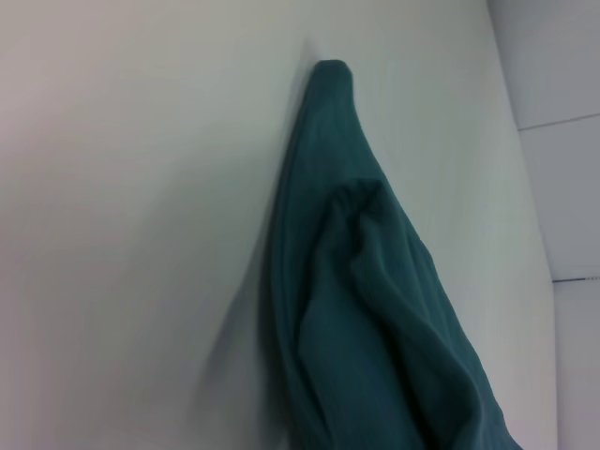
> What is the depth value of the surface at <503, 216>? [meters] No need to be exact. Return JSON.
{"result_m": 0.73}
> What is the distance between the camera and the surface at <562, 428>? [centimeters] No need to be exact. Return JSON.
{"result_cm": 91}
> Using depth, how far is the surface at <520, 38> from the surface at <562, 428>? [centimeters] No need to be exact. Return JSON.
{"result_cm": 61}
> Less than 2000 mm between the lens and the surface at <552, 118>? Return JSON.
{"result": true}
